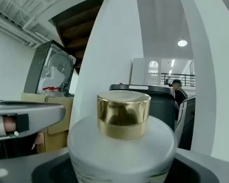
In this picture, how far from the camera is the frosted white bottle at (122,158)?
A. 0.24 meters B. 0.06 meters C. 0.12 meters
B
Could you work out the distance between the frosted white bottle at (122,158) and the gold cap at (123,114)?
0.03 meters
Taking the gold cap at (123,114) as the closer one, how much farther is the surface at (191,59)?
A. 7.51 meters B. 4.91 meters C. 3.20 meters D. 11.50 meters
B
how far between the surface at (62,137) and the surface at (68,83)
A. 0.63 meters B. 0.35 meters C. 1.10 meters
C
